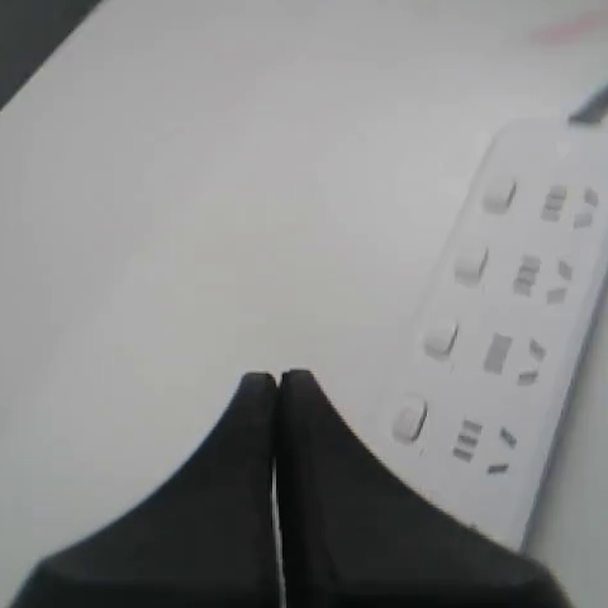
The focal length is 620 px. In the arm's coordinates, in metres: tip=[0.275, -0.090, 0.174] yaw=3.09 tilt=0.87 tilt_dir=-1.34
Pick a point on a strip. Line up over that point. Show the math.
Strip: at (530, 318)
Spot straight below the gripper: (413, 529)
Gap right in the picture ≈ 0.064 m
Gap up in the picture ≈ 0.083 m
Picture right, in the arm's axes = (cos(yaw), sin(yaw)) = (cos(3.09), sin(3.09)) = (-0.999, 0.052)
Picture up, in the arm's axes = (-sin(yaw), cos(yaw)) = (-0.052, -0.999)
Move = gap right × picture right + gap up × picture up = 0.064 × (-0.999, 0.052) + 0.083 × (-0.052, -0.999) = (-0.068, -0.080) m
Goal = tip + move = (0.275, -0.090) + (-0.068, -0.080) = (0.207, -0.170) m
Length of the move = √((-0.068)² + (-0.080)²) = 0.105 m
Lined up to begin with (within 0.02 m)? 0.105 ≥ 0.02, so no
